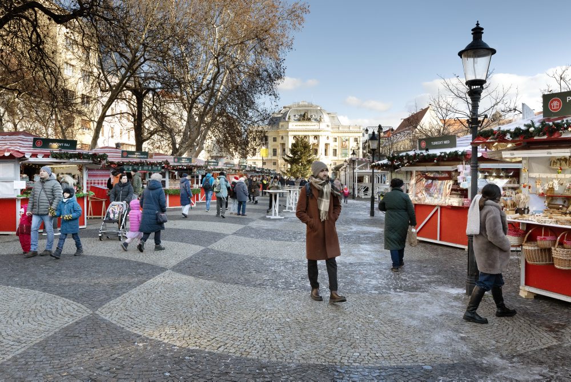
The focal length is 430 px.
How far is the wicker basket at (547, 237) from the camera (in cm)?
547.7
